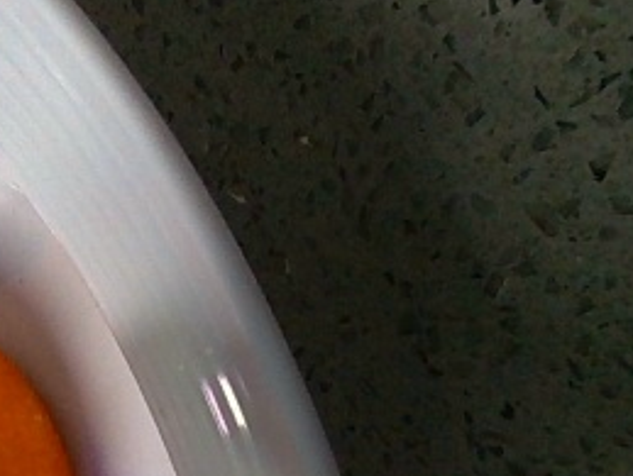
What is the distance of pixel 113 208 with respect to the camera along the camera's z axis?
3.79 inches

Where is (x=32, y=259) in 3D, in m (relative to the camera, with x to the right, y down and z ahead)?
(-0.048, 0.004, 0.160)

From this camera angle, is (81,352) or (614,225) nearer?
(614,225)

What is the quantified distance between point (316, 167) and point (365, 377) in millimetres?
27

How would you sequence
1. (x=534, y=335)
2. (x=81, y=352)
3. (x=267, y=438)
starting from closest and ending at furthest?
(x=267, y=438) → (x=534, y=335) → (x=81, y=352)

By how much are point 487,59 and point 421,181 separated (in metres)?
0.016

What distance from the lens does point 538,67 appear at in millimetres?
102

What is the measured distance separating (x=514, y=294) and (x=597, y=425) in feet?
0.054

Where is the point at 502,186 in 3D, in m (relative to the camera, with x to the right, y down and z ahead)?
(0.019, -0.005, 0.108)

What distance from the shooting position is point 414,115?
0.113m

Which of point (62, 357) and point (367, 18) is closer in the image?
point (367, 18)

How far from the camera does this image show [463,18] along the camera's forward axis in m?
0.106

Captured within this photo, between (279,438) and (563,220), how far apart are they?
38 millimetres

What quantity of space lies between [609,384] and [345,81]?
44 mm

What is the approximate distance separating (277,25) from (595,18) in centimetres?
3.9

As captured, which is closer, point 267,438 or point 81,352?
point 267,438

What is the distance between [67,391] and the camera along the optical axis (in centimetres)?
16.4

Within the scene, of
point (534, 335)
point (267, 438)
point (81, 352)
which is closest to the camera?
point (267, 438)

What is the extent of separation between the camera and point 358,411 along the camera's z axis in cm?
12.9

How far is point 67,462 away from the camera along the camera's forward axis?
16.5 cm

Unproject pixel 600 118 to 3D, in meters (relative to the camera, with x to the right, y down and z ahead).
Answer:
(0.027, -0.011, 0.100)

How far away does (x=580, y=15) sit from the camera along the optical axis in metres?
0.098

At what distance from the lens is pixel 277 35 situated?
0.399ft
